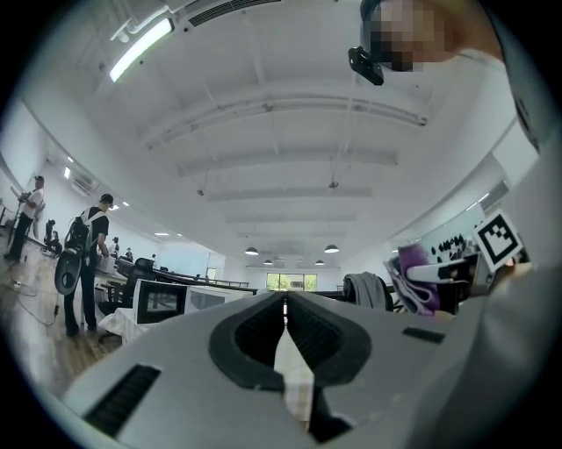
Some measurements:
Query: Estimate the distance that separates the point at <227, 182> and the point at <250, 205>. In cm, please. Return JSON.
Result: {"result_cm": 115.2}
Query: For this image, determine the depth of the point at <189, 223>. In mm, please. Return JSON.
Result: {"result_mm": 3817}
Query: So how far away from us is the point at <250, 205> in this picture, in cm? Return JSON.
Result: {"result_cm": 440.1}
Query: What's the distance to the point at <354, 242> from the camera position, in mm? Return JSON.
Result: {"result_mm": 5312}
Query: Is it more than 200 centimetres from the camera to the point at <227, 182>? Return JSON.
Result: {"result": true}
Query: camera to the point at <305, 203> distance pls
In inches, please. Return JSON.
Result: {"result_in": 162.0}
